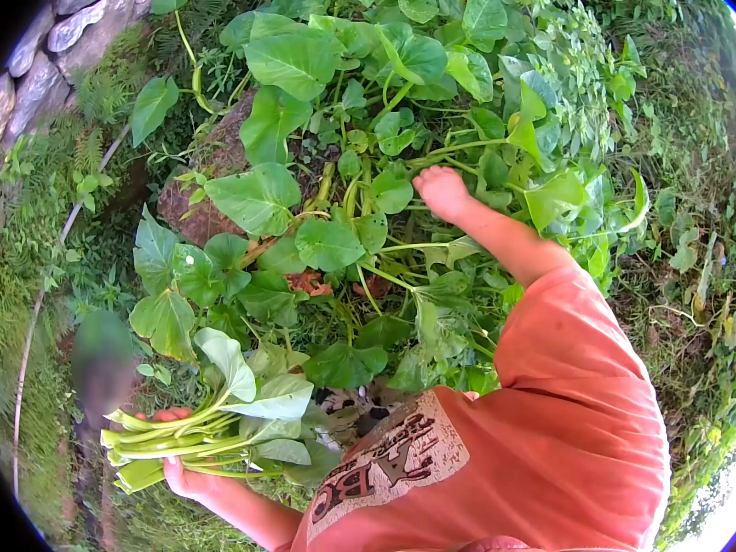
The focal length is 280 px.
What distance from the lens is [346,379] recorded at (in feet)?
1.419

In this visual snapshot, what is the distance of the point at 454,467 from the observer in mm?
198

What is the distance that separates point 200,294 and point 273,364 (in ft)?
0.530

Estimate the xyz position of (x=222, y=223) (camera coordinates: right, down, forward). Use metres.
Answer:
(-0.304, -0.107, 0.526)

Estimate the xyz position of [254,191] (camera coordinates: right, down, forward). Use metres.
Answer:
(-0.163, -0.119, 0.370)

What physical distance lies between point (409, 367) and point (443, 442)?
27.8cm

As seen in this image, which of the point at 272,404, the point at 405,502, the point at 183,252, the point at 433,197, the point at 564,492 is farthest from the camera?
the point at 433,197

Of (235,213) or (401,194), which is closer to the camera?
(235,213)

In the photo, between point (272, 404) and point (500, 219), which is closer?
point (272, 404)

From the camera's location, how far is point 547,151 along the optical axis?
1.148 feet

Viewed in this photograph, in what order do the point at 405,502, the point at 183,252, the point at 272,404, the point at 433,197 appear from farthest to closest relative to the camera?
the point at 433,197
the point at 183,252
the point at 272,404
the point at 405,502

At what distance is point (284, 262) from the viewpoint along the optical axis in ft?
1.558

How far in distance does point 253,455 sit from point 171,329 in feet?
0.764

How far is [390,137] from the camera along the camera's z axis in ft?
1.475

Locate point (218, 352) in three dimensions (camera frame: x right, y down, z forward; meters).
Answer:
(-0.171, 0.087, 0.282)

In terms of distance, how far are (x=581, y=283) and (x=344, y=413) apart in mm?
561

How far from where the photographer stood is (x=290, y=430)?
31.3cm

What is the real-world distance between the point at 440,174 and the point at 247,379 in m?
0.431

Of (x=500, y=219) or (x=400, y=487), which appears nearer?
(x=400, y=487)

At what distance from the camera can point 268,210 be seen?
0.402m

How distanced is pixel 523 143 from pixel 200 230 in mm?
605

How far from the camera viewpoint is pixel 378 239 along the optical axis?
44.3 cm

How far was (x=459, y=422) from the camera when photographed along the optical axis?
0.831 feet
